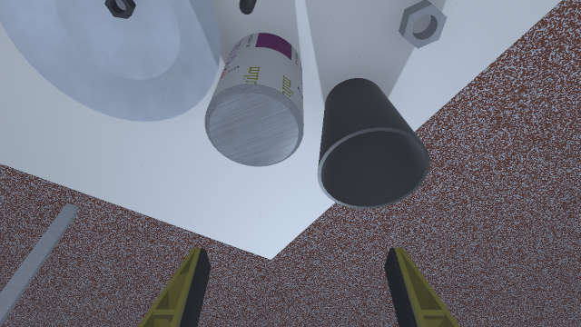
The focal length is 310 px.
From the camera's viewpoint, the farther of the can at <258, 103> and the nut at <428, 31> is the nut.
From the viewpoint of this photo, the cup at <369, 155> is 321 millimetres away.
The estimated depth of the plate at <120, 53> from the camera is 298 millimetres.
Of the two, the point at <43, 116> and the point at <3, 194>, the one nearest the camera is the point at <43, 116>.
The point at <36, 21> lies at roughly 273 millimetres from the camera.
